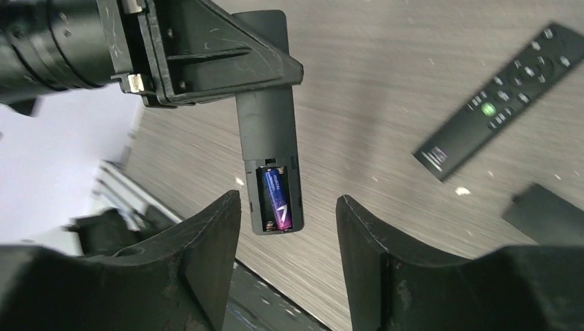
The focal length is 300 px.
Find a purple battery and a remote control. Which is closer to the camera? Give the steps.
Purple battery: pixel (280, 207), depth ≈ 20.6 cm
Remote control: pixel (552, 54), depth ≈ 23.5 cm
Compare the depths: 20.6 < 23.5
Closer to the camera: purple battery
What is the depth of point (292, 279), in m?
0.363
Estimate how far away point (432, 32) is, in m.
0.301
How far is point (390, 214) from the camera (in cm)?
30.6
